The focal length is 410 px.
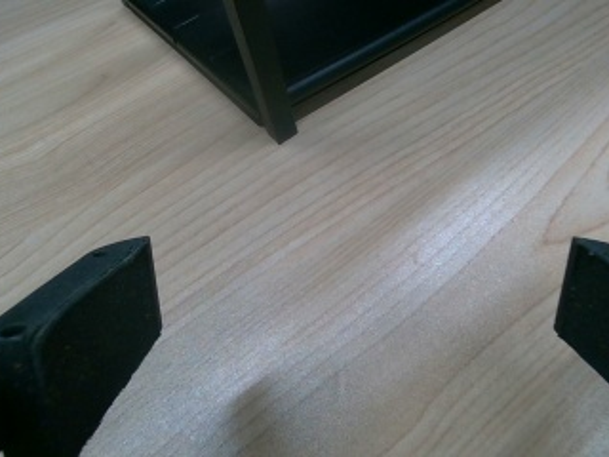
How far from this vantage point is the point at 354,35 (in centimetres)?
31.6

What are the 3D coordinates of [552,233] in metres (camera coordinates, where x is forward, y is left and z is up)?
(0.210, -0.129, -0.002)

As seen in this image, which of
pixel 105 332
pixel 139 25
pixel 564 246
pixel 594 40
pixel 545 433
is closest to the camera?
pixel 105 332

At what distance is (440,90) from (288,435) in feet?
0.806

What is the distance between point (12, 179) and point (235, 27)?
0.220m

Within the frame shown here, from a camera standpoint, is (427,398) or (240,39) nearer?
(427,398)

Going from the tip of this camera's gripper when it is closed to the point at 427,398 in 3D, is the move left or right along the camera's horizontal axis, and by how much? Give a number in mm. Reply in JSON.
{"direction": "right", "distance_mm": 40}

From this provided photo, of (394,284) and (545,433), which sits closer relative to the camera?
(545,433)

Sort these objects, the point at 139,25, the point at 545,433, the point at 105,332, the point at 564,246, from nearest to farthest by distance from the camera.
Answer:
1. the point at 105,332
2. the point at 545,433
3. the point at 564,246
4. the point at 139,25

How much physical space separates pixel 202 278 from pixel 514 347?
0.161m

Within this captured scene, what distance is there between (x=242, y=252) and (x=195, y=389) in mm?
78

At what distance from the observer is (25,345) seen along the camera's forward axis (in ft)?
0.192

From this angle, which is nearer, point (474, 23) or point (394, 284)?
point (394, 284)

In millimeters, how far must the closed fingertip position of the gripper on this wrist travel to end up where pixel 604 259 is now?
58

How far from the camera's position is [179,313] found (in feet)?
0.731

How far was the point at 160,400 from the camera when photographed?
19.6 centimetres

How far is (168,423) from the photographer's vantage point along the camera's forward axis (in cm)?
18.9

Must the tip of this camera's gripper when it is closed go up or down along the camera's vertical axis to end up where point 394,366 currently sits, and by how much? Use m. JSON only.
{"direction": "down", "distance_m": 0.055}

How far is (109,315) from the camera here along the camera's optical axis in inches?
3.03

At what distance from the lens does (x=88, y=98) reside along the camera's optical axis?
380 millimetres

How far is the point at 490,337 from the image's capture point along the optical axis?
18.4cm

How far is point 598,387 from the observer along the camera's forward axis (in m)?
0.164

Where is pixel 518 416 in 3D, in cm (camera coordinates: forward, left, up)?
(16.4, -8.7, -7.6)

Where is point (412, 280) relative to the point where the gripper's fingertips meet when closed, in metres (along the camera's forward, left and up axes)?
(0.096, -0.042, -0.019)

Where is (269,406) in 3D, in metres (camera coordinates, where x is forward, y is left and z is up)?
(0.185, 0.016, -0.080)

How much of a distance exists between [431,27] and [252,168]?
7.40 inches

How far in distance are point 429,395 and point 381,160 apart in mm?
145
